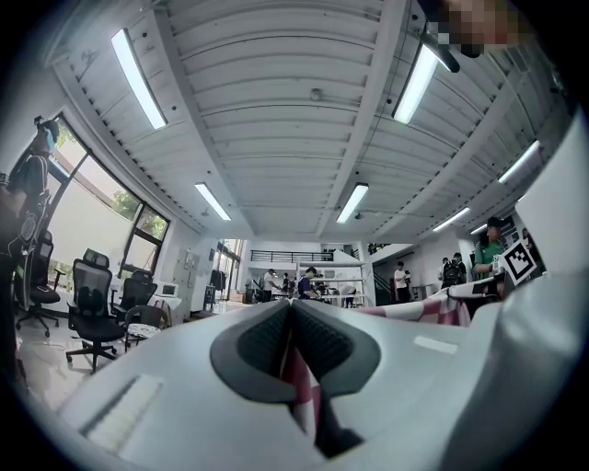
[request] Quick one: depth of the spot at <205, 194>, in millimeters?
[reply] Estimated at 2115 mm.
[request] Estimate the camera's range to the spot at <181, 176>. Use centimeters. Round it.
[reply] Roughly 215 cm.
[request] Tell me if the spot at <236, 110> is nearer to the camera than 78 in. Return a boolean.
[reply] True
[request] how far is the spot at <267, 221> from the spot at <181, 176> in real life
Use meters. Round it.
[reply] About 2.30 m, straight-line.
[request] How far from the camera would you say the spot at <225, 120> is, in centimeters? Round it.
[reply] 136 cm or so.
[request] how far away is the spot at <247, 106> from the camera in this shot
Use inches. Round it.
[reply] The depth is 48 in.
